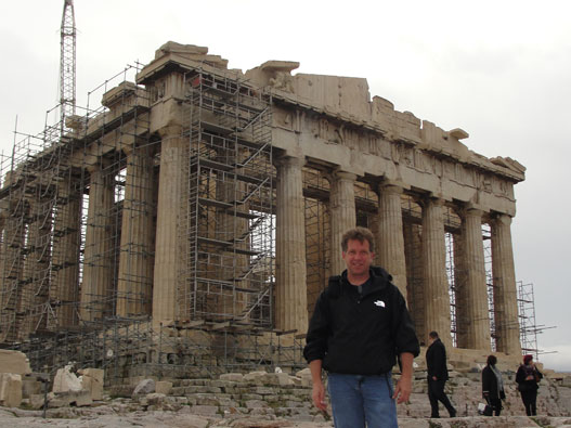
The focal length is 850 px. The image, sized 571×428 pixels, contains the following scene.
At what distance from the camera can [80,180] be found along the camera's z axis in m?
35.1

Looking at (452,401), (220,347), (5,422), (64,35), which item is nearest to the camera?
(5,422)

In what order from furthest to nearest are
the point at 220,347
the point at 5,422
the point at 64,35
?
the point at 64,35
the point at 220,347
the point at 5,422

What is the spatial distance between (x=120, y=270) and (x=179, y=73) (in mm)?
7260

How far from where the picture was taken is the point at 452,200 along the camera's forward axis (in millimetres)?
40132

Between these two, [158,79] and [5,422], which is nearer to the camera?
[5,422]

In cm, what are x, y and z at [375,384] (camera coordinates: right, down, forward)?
(62, 118, 586)

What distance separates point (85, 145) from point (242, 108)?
683cm

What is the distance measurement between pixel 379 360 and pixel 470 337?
3517cm

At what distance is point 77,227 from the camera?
116 ft

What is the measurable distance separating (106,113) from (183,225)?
22.3ft

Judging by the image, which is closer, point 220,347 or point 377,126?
point 220,347

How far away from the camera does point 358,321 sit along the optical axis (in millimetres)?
5985

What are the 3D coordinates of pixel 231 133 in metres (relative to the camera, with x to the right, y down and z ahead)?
(-1.93, -2.85, 30.08)

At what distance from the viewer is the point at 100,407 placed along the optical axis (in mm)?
16526

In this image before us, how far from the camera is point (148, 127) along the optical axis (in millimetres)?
30332

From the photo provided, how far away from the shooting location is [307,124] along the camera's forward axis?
111ft

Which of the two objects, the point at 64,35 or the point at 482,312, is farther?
the point at 64,35

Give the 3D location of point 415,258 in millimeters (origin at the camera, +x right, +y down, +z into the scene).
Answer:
(6769, 2312, 43953)

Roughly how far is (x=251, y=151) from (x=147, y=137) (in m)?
3.92

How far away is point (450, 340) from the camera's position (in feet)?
121

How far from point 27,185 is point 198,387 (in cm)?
1956

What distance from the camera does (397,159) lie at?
37216mm
